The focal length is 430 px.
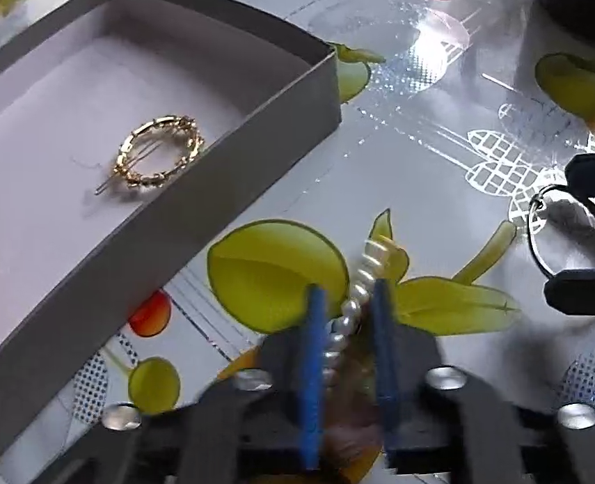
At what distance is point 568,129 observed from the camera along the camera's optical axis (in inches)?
6.26

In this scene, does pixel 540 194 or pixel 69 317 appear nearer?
pixel 69 317

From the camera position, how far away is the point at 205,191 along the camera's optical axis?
5.26 inches

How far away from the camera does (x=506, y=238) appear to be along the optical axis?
0.138 meters

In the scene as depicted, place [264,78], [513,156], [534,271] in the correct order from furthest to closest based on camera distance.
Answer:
1. [264,78]
2. [513,156]
3. [534,271]

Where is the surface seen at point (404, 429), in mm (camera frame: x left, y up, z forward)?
(-18, -34, 71)

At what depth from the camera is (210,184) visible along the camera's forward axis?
134 mm

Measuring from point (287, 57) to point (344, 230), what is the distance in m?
0.079

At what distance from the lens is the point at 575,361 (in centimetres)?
11.1

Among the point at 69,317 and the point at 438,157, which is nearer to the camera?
the point at 69,317

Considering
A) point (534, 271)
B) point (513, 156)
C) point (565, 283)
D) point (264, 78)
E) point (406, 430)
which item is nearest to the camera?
point (406, 430)

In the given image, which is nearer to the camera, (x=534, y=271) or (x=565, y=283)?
(x=565, y=283)

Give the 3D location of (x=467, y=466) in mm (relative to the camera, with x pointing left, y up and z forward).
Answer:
(-25, -36, 56)

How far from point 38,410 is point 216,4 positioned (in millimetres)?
193

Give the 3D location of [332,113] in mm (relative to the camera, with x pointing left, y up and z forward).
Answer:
(-14, 51, 165)

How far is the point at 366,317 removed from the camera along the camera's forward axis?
128mm

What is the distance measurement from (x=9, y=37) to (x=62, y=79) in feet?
0.518

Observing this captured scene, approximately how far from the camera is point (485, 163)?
0.156 m

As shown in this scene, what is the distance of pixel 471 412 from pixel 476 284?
0.071 metres

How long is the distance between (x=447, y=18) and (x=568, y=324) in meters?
0.183

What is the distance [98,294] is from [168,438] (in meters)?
0.063

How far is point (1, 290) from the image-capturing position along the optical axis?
152 millimetres

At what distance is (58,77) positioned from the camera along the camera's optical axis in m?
0.225
